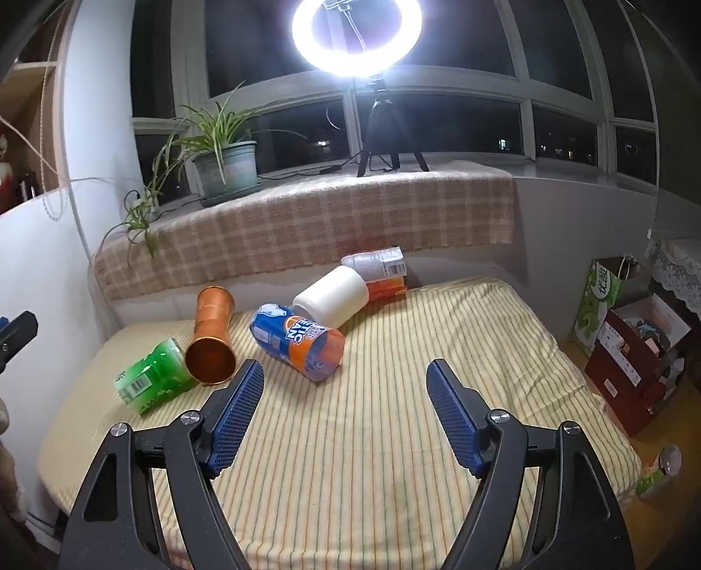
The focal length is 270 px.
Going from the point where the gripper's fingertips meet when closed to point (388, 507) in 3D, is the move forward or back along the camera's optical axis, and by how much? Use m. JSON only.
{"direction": "forward", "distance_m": 0.037}

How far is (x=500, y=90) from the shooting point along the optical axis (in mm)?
842

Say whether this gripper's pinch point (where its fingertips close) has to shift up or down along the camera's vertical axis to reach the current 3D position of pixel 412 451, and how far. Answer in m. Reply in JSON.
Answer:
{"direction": "down", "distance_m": 0.110}

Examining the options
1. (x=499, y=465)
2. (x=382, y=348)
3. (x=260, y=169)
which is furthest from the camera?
(x=260, y=169)

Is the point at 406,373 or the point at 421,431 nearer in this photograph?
the point at 421,431

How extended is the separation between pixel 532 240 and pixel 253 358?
549 mm

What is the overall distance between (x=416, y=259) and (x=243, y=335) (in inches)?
12.57

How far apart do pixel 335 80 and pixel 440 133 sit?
51.2cm

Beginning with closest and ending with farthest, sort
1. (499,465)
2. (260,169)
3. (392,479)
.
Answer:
(499,465)
(392,479)
(260,169)

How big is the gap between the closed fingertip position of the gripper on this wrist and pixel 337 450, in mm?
149

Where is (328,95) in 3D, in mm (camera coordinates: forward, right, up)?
(892, -71, 801)

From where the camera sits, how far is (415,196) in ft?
1.327

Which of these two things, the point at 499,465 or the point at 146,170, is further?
the point at 146,170

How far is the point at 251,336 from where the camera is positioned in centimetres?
40.6

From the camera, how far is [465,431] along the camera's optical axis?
7.1cm

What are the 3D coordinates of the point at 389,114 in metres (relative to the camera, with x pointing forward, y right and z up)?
(0.415, 0.079, 0.325)

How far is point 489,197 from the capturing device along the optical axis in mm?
400

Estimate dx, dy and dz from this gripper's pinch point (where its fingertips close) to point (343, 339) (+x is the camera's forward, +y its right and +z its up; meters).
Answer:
(0.191, -0.004, -0.020)

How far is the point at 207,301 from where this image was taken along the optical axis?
0.404 m

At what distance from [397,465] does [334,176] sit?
51.4 centimetres

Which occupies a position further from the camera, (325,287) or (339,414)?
(325,287)

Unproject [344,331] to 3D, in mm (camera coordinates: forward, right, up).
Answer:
(389, -2, -57)

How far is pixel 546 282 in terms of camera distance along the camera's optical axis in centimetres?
49.3

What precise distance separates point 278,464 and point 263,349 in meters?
0.188

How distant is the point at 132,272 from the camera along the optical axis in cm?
45.6

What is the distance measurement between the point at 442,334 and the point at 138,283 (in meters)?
0.608

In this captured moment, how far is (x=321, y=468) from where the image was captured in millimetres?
209
